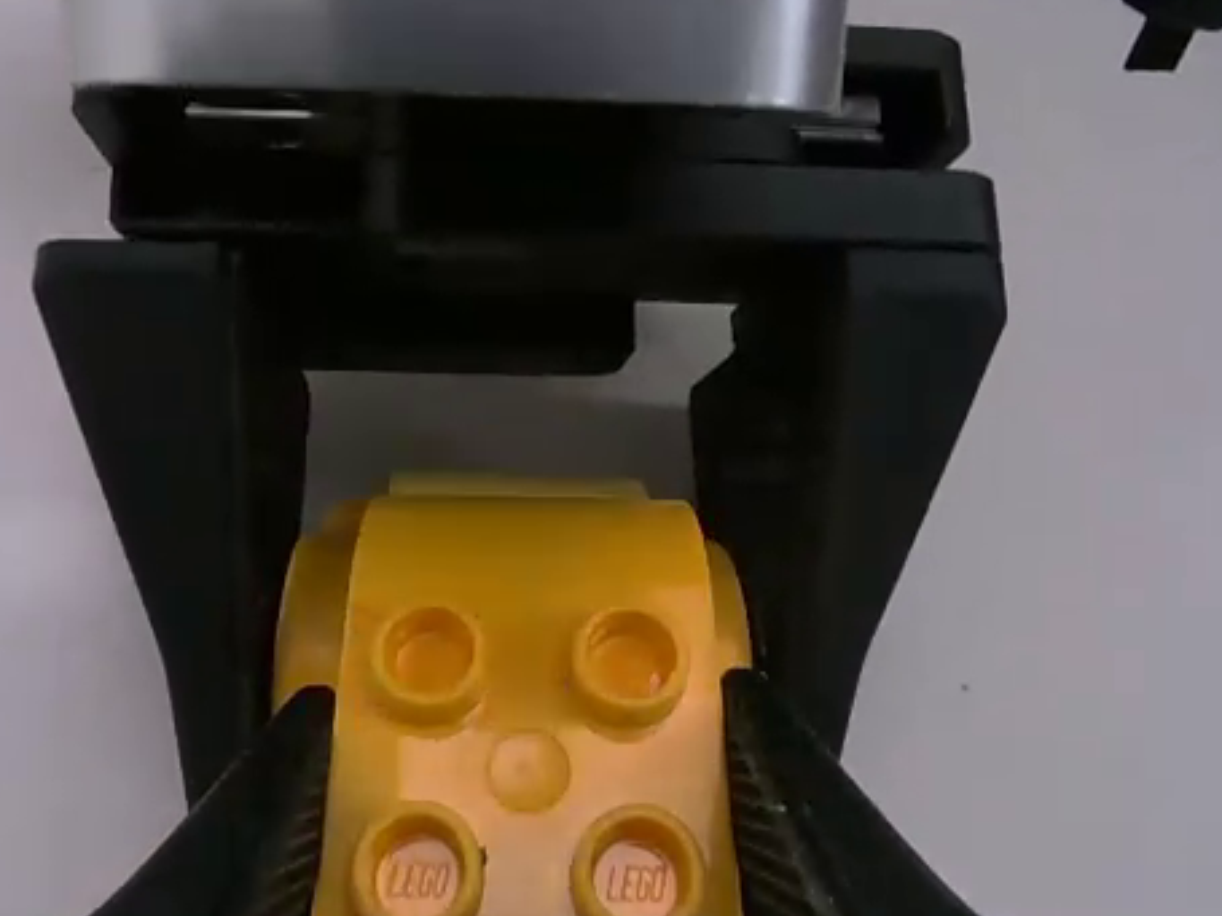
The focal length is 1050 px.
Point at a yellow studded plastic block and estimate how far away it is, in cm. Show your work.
Location: (527, 643)
Opposite edges: (334, 737), (721, 737)
Apparent span = 721 - 334 = 387 px
Real span ≈ 3.3 cm
Distance = focal length * real span / apparent span = 1050 * 3.3 / 387 = 9.0 cm
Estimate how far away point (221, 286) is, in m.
0.106
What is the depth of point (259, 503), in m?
0.116
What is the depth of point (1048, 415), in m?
0.190
